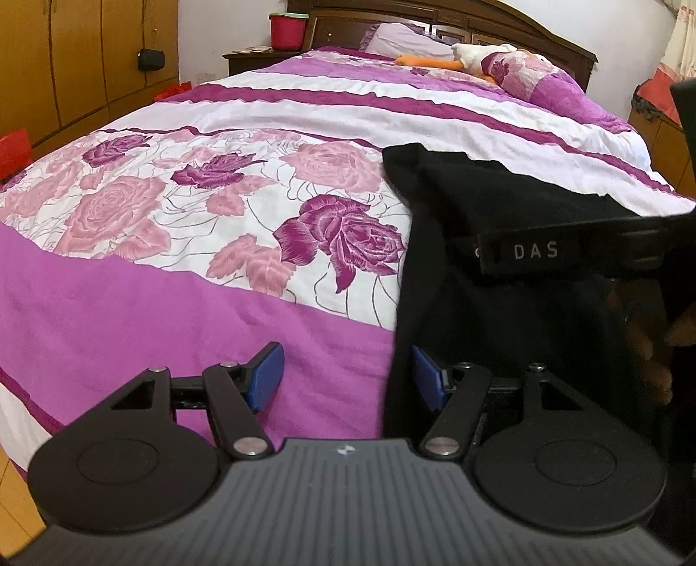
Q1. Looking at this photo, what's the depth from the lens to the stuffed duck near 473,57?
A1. Around 121.7 centimetres.

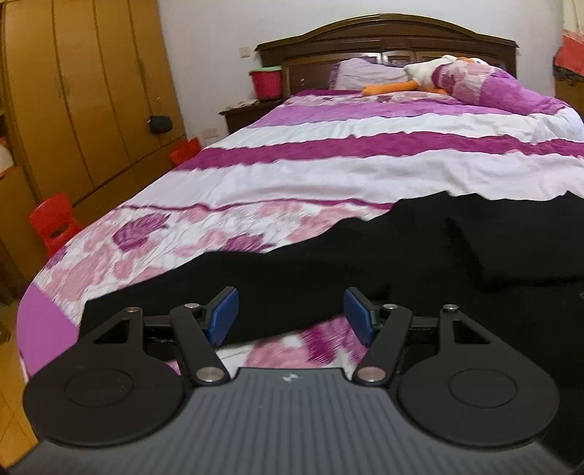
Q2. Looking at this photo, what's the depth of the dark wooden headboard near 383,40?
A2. Around 159.5 centimetres.

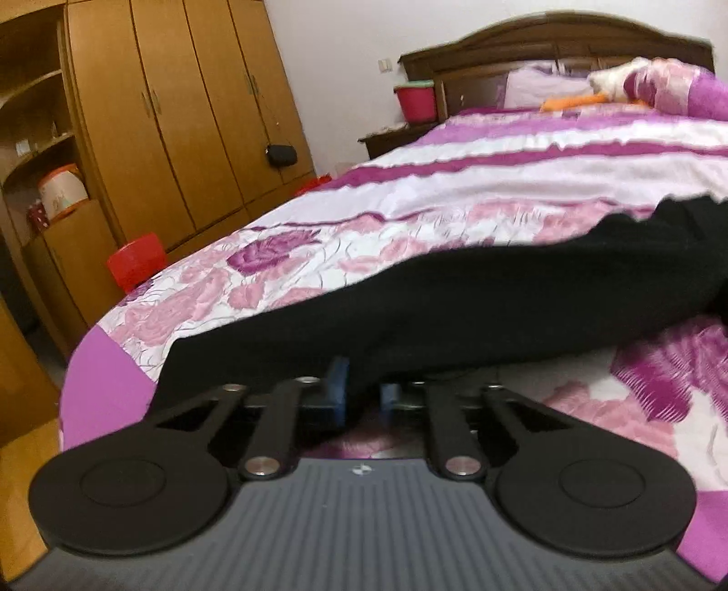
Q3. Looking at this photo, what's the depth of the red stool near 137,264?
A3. Around 127.1 centimetres.

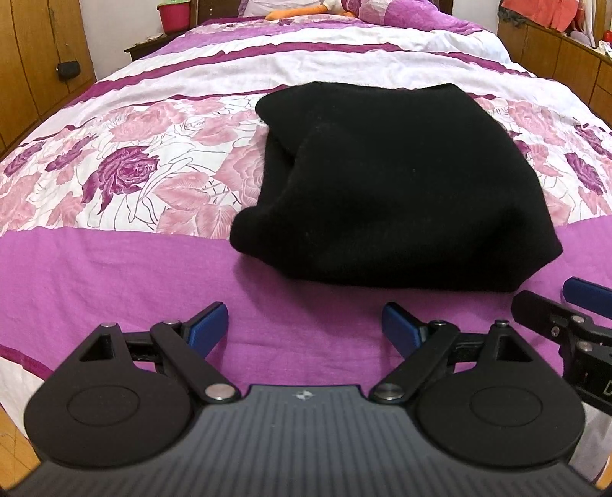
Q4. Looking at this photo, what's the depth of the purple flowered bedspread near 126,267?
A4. Around 16.9 centimetres.

